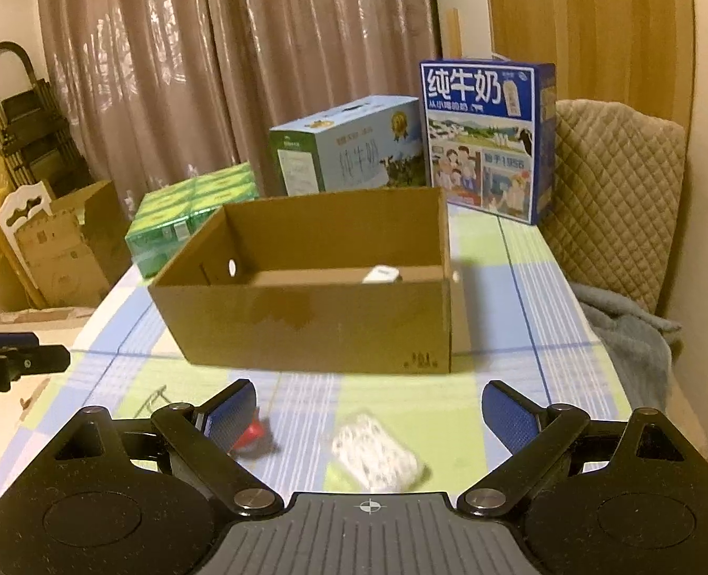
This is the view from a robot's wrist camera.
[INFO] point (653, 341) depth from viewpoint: 62.0 centimeters
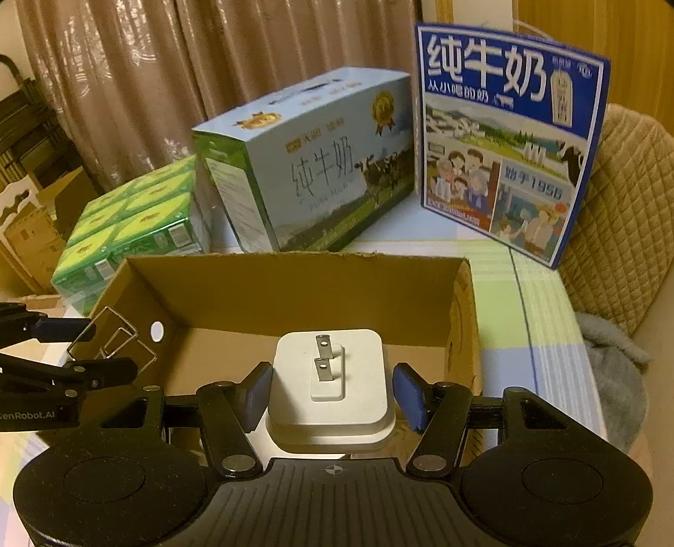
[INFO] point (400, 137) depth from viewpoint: 42.7 centimeters
